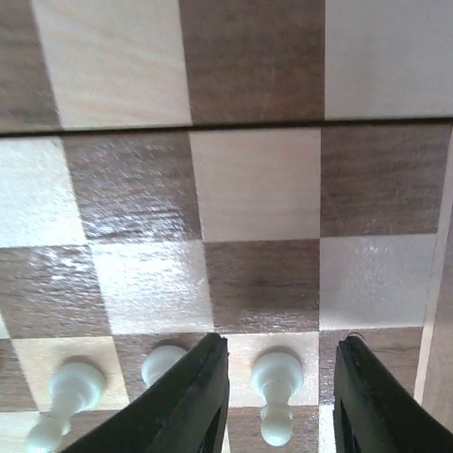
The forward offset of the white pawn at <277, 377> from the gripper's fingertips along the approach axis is 6 millimetres.
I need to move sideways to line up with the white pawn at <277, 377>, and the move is 2 millimetres left.
